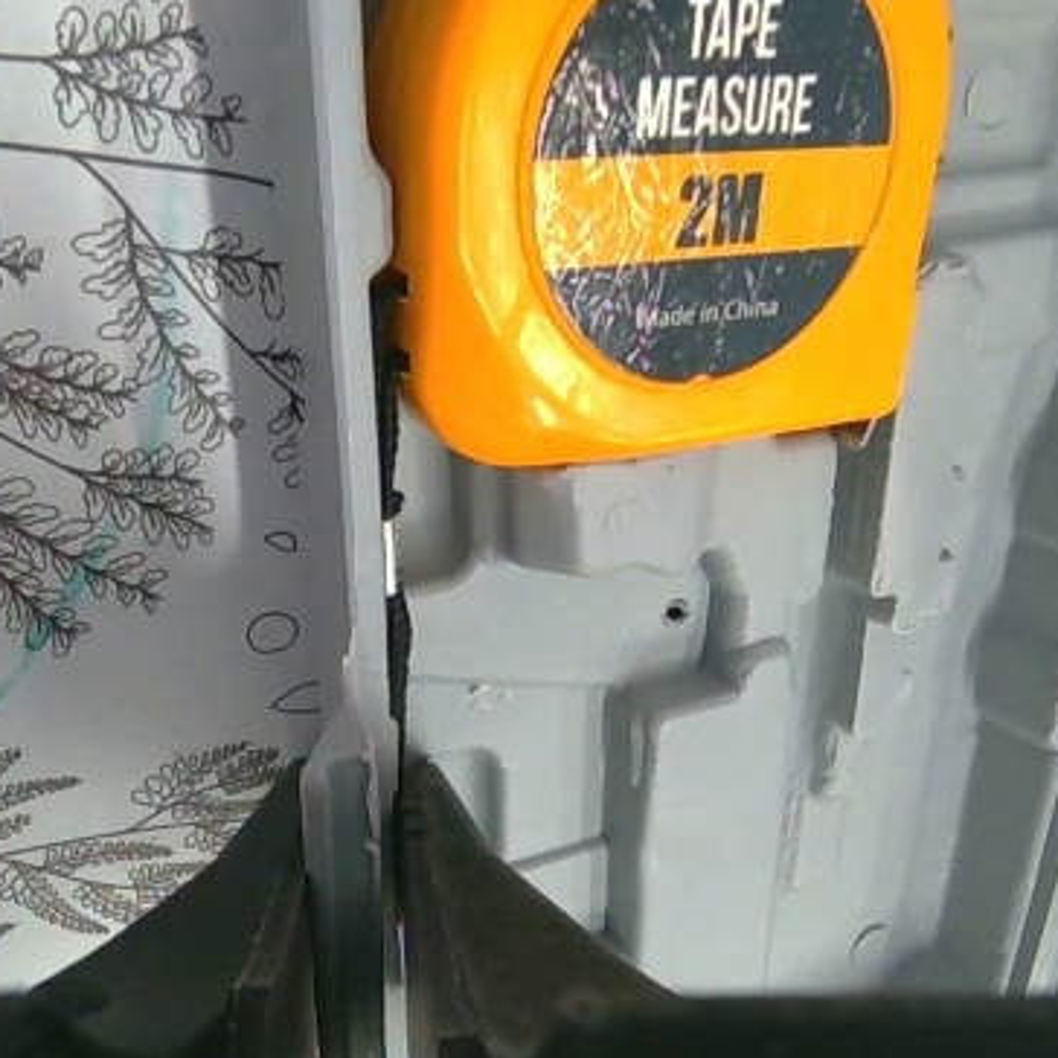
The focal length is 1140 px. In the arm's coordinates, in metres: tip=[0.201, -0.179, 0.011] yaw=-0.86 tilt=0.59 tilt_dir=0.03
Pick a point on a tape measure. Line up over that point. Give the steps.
Tape measure: at (661, 146)
Where the gripper would land: (353, 777)
Gap right in the picture ~ 0.020 m
Gap up in the picture ~ 0.078 m
Picture right, in the arm's axes = (cos(yaw), sin(yaw)) = (cos(-0.86), sin(-0.86)) = (0.652, -0.758)
Picture up, in the arm's axes = (-sin(yaw), cos(yaw)) = (0.758, 0.652)
Move = gap right * picture right + gap up * picture up = 0.020 * (0.652, -0.758) + 0.078 * (0.758, 0.652) = (0.072, 0.036) m
Target = tip + move = (0.201, -0.179) + (0.072, 0.036) = (0.273, -0.143) m
Length of the move = sqrt(0.072**2 + 0.036**2) = 0.080 m
Already lined up (within 0.02 m)? 0.080 >= 0.02, so no
